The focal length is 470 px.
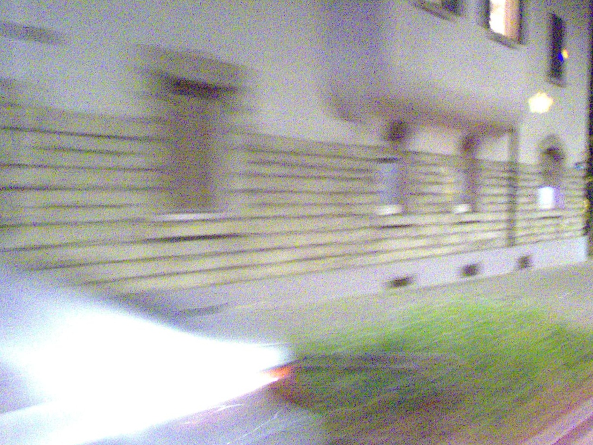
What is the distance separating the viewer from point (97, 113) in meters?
5.17

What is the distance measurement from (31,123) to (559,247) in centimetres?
1299

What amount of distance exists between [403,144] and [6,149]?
6476 millimetres

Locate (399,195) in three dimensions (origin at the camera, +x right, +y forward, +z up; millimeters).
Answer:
(2002, 8937, 507)

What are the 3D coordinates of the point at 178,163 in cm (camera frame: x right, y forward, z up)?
(-152, 606, 74)

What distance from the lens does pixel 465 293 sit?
8.13 m

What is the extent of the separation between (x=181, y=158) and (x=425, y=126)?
4.83 meters

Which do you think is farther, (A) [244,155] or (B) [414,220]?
(B) [414,220]

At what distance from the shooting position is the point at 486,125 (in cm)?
970

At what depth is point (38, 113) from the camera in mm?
4793

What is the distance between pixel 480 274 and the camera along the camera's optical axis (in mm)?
10242

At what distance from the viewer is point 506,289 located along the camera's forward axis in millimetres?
8664

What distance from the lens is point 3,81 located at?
4641 mm

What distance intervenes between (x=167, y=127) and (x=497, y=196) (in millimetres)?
7945

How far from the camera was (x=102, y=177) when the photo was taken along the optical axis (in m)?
5.23

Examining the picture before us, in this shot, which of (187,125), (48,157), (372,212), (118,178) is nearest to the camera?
(48,157)

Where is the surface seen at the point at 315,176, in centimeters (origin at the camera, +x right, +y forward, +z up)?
(31, 722, 68)

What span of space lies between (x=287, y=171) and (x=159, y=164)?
1853mm

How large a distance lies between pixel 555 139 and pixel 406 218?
6731mm

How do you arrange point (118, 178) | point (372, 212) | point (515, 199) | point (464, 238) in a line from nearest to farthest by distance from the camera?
point (118, 178) → point (372, 212) → point (464, 238) → point (515, 199)

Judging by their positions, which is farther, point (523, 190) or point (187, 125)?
point (523, 190)

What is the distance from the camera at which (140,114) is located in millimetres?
5477

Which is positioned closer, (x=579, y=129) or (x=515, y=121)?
(x=515, y=121)
